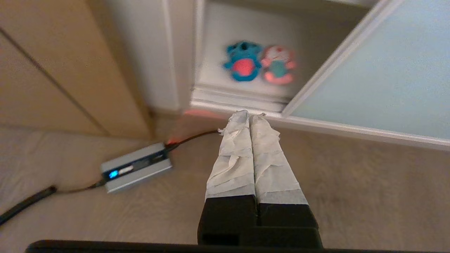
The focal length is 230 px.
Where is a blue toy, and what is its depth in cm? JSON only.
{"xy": [244, 66], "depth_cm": 89.3}
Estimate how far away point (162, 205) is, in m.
0.818
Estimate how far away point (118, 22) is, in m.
0.499
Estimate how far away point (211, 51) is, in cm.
97.7
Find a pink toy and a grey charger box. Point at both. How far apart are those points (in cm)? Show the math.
Pink toy: at (277, 62), depth: about 92.5 cm
Grey charger box: at (138, 165), depth: about 80.3 cm
Offset in the image plane: about 65.3 cm
Depth offset = 92.5 - 80.3 = 12.2 cm
Straight-line distance = sqrt(offset in the image plane^2 + depth offset^2) = sqrt(65.3^2 + 12.2^2) = 66.4 cm
